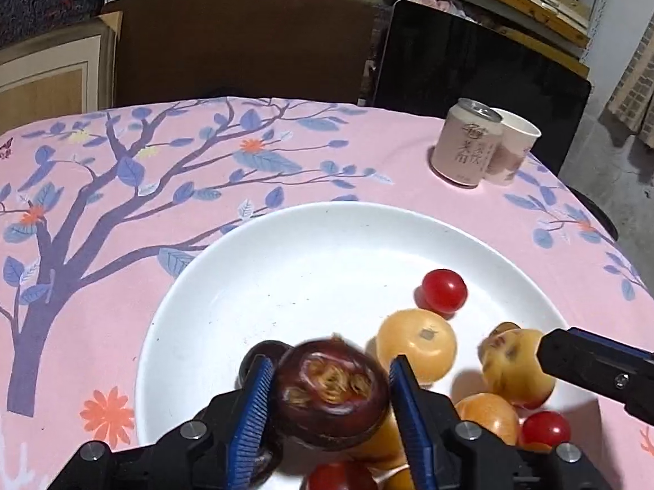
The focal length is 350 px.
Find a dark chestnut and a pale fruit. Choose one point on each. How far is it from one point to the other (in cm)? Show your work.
Dark chestnut: pixel (330, 392), depth: about 10.4 cm
Pale fruit: pixel (511, 370), depth: about 15.2 cm
Difference across the image: about 9.1 cm
Depth difference = 15.2 - 10.4 = 4.8 cm
Total distance = sqrt(difference across the image^2 + depth difference^2) = sqrt(9.1^2 + 4.8^2) = 10.3 cm
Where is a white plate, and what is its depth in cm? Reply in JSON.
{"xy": [311, 271], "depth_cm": 21.7}
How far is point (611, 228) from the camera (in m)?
1.09
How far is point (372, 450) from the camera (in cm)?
12.5
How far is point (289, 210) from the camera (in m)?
0.22
